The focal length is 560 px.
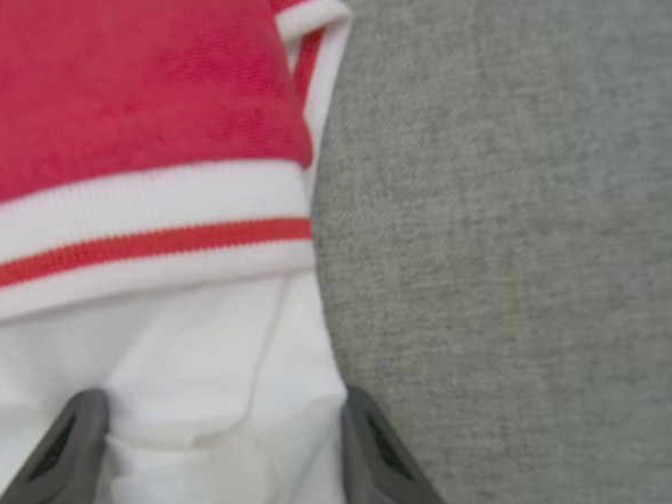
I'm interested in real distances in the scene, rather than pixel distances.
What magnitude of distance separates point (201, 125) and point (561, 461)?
78 millimetres

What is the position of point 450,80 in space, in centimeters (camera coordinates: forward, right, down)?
(11.0, 1.9, -2.9)

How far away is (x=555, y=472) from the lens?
93mm

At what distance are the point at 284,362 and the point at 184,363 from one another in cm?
1.7

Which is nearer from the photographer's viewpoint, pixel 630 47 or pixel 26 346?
pixel 26 346

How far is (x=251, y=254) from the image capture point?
0.091 meters

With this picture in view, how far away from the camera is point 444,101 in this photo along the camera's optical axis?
0.109 meters

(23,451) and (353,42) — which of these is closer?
(23,451)

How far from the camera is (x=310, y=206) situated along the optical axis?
101 mm

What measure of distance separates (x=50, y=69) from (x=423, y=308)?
0.074m

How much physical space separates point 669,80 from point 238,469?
0.096m

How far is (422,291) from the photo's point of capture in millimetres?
99

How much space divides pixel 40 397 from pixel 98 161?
1.67 inches

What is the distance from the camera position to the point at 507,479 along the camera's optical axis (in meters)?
0.093

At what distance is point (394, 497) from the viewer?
0.076m

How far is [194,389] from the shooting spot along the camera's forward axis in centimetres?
8.9

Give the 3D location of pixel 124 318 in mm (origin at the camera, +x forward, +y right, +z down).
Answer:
(90, -35, 11)

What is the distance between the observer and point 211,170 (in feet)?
0.295

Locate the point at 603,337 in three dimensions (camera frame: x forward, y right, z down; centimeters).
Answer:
(9.9, 4.2, 1.4)

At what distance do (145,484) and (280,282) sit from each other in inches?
1.58
